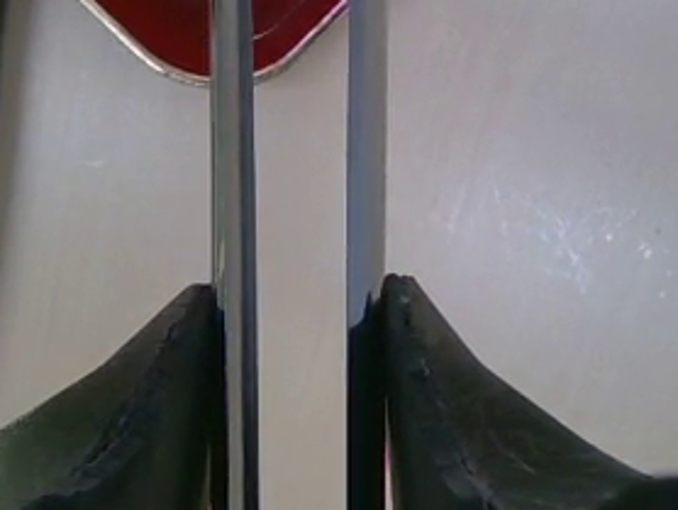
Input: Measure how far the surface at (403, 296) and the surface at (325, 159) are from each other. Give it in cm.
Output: approximately 14.0 centimetres
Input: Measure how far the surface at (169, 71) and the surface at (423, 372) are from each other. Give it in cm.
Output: approximately 15.7 centimetres
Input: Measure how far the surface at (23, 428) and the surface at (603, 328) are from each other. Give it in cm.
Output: approximately 22.3 centimetres
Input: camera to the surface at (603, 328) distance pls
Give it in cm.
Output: approximately 28.7 centimetres
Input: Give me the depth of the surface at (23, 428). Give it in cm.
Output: approximately 9.2 centimetres
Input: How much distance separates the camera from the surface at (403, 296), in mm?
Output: approximately 135 millimetres
